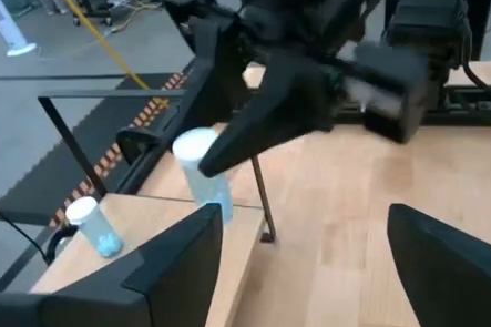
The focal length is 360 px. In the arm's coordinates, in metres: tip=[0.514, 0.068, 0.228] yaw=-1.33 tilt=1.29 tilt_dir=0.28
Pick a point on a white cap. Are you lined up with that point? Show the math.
White cap: at (82, 207)
Where the gripper would land if lowered vertically: below the picture
Gap right in the picture ≈ -0.193 m
Gap up in the picture ≈ 0.150 m
Picture right, in the arm's axes = (cos(yaw), sin(yaw)) = (cos(-1.33), sin(-1.33)) = (0.238, -0.971)
Picture up, in the arm's axes = (-sin(yaw), cos(yaw)) = (0.971, 0.238)
Move = gap right × picture right + gap up × picture up = -0.193 × (0.238, -0.971) + 0.150 × (0.971, 0.238) = (0.100, 0.223) m
New position = tip + move = (0.514, 0.068) + (0.100, 0.223) = (0.614, 0.291) m
Distance to move = √(0.100² + 0.223²) = 0.244 m
Lined up (within 0.02 m)? 0.244 ≥ 0.02, so no
